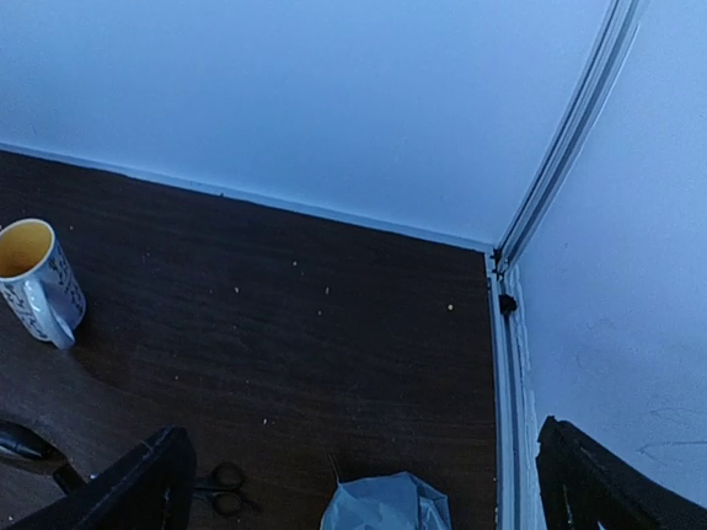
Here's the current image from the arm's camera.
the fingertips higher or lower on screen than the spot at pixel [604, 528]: Higher
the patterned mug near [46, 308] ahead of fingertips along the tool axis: 20 centimetres
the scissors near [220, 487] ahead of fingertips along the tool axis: 14 centimetres
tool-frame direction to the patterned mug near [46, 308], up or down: Down
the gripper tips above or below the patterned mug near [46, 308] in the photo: Below
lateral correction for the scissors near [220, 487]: Left
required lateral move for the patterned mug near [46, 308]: Left
